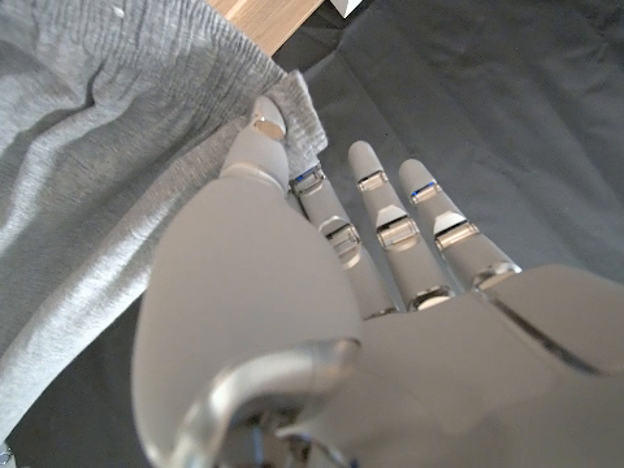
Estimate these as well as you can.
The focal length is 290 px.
Input: What's the camera depth reading for the point at (622, 40)? Report lengths in inches. A rough figure will do.
Output: 21
Input: What is the depth value of the point at (547, 172)? Report lengths in inches. A rough figure will do.
Output: 21
Input: Along the viewing direction, how far away is the point at (434, 169)? Report lengths in inches. A rough figure will do.
Output: 21
Input: Depth estimate for the point at (358, 21), please. Report lengths in inches. A rough figure will do.
Output: 21
Input: How far is the point at (421, 111) from where the picture was taken? Report lengths in inches. A rough figure will do.
Output: 21
Input: camera to the point at (559, 107) distance pls
Report lengths in inches. A rough figure will do.
Output: 21
